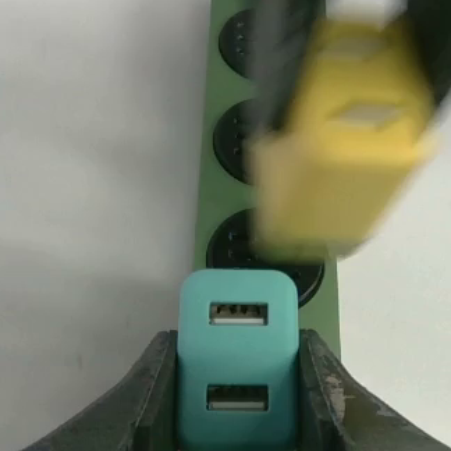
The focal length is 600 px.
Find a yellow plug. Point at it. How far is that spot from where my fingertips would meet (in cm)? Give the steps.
Where the fingertips would meet: pixel (241, 343), depth ≈ 14.9 cm
Yellow plug: pixel (331, 164), depth ≈ 11.6 cm
Forward = object depth - fingertip depth = 11.6 - 14.9 = -3.3 cm
Right of the fingertips ≈ 1.8 cm
Down from the fingertips ≈ -3.8 cm
Total distance = √(forward² + right² + down²) = √((-3.3)² + 1.8² + (-3.8)²) = 5.3 cm
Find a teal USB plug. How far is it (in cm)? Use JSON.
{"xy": [237, 308], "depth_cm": 13.0}
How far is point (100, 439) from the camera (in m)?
0.083
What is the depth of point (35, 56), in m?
0.251
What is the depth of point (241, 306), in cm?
13.1
